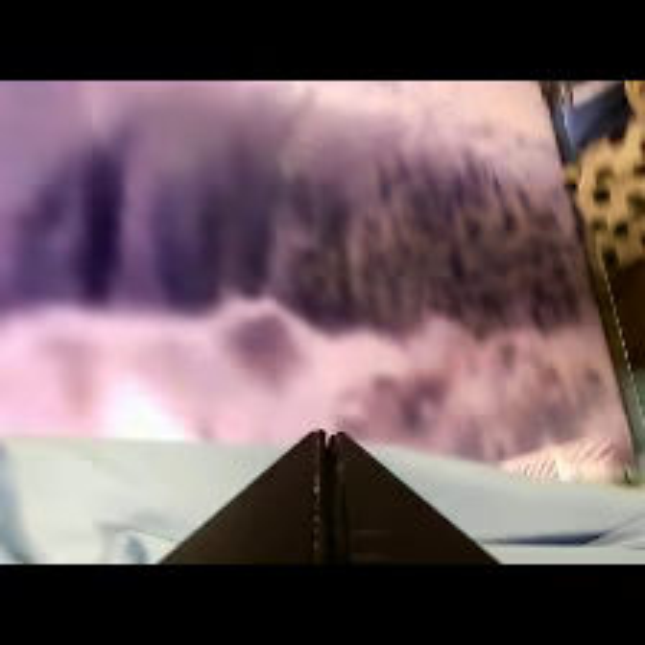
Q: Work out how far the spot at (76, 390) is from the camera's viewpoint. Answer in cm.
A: 43.5cm
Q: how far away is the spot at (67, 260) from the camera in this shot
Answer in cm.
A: 45.4cm
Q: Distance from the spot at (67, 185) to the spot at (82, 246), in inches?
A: 1.7in
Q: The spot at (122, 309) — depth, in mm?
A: 471mm
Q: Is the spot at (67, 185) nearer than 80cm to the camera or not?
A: yes
